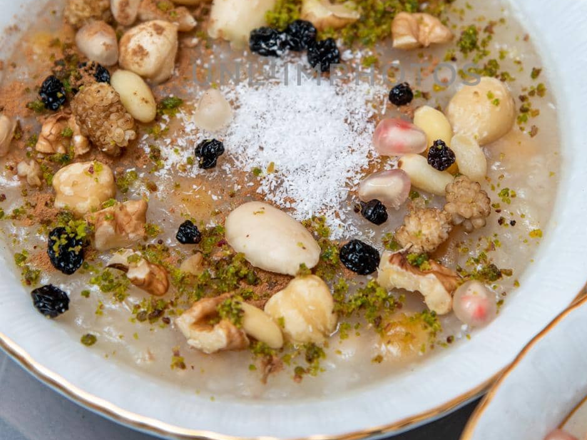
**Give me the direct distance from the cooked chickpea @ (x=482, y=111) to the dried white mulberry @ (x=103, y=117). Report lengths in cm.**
Best guess: 8.1 centimetres.

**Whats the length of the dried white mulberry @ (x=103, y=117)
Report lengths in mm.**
I make the dried white mulberry @ (x=103, y=117) about 15 millimetres.

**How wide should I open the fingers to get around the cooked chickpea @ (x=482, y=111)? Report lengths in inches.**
I'd say 0.5 inches.

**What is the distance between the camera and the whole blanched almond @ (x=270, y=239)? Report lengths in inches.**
Maybe 11.8 inches.

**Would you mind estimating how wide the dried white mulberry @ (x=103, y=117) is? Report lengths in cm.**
1.0 centimetres or so.

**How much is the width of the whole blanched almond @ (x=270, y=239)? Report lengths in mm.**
Probably around 13 millimetres.

